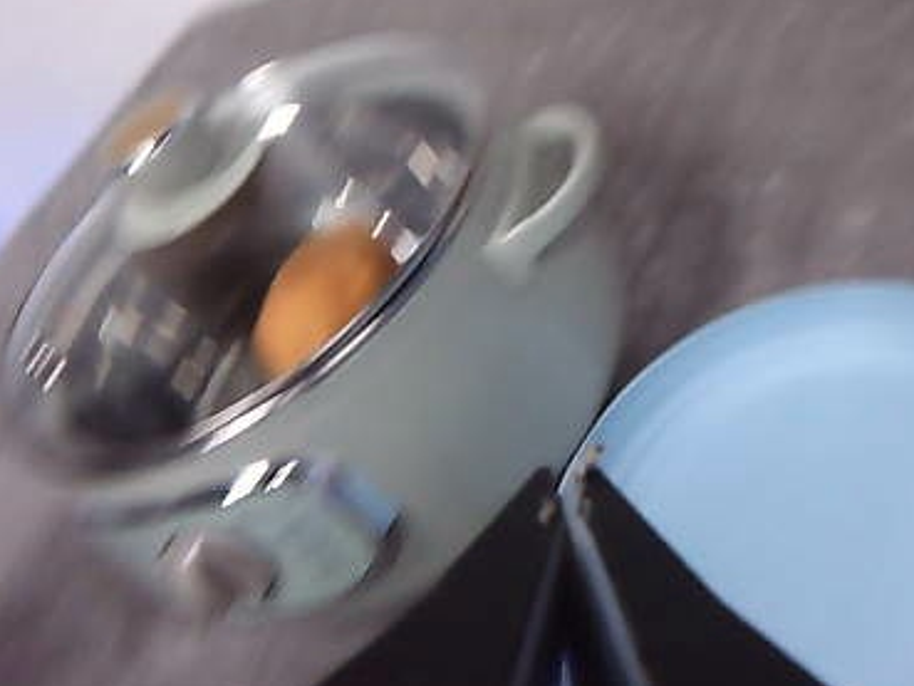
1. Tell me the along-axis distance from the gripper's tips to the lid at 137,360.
13.5 in.
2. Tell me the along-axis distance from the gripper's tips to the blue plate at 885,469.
9.0 in.
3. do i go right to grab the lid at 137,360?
No.
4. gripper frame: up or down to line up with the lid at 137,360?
Down.
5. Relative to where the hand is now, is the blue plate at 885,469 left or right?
Right.
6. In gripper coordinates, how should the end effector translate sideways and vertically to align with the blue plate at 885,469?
Right 4.5 in / down 5.2 in.
